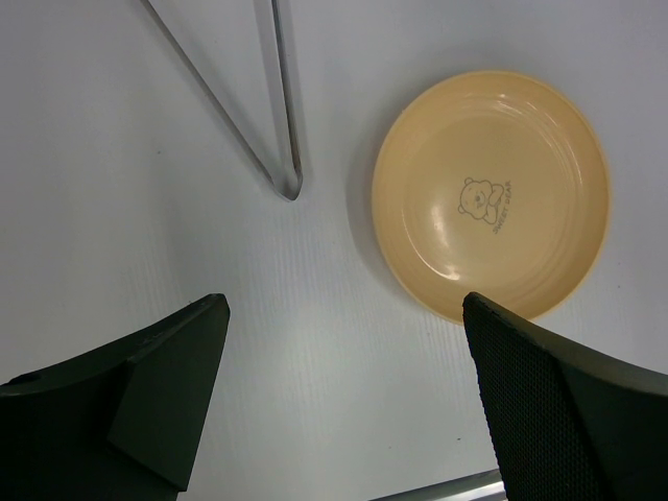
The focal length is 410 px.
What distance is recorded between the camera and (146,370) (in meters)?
0.091

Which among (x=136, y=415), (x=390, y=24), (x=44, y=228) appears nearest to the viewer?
(x=136, y=415)

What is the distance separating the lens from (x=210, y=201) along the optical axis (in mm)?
305

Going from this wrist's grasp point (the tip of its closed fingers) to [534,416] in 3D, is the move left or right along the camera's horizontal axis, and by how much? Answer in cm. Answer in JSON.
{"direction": "right", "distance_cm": 4.4}

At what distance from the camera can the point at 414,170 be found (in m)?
0.320

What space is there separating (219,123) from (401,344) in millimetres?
223

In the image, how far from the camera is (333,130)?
1.038ft

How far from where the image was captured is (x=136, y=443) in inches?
3.42

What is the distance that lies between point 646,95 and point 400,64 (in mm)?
226

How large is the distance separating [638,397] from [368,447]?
1.001ft

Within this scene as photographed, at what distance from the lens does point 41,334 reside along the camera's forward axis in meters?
0.292

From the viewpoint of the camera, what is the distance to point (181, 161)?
30.1cm

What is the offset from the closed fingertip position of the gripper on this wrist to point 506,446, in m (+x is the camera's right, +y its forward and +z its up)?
(0.045, -0.039, -0.034)

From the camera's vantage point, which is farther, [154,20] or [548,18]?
[548,18]

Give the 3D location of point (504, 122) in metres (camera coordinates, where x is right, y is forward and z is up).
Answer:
(0.134, 0.329, 0.104)

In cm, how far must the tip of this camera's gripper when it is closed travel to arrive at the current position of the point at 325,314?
17.5

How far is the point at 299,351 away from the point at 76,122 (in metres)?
0.234

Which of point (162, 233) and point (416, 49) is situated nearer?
point (162, 233)

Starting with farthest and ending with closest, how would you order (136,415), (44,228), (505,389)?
(44,228)
(505,389)
(136,415)

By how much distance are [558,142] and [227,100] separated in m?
0.268

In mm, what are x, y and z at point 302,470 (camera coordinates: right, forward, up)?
(-30, 324, -175)

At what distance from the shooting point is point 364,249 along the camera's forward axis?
324 millimetres

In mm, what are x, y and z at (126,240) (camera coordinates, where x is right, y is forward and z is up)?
(-156, 297, 8)

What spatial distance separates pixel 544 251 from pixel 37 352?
0.401m

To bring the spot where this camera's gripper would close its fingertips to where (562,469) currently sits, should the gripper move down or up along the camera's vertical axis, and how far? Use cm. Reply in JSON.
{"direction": "down", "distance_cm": 2.5}

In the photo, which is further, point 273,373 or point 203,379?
point 273,373

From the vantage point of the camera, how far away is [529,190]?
338 mm
